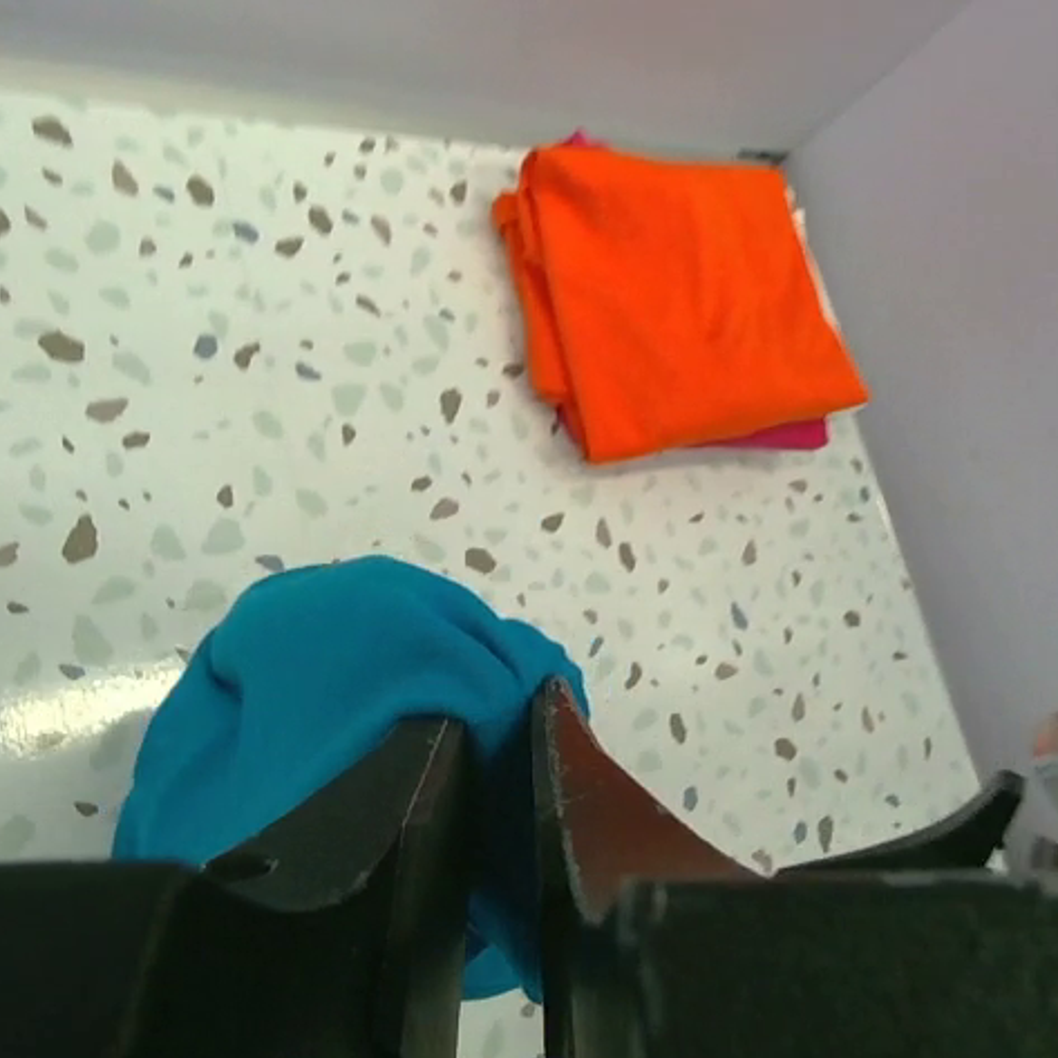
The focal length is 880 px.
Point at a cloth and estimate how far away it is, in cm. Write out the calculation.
Location: (678, 329)
Endpoints: (646, 159), (710, 438)
Apparent size = √((710 − 646)² + (438 − 159)²) = 286 px
Physical size ≈ 20.1 cm
Distance = focal length × physical size / apparent size = 880 × 20.1 / 286 = 61.8 cm
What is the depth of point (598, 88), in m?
0.657
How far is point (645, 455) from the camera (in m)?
0.579
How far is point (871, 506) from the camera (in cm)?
75.0
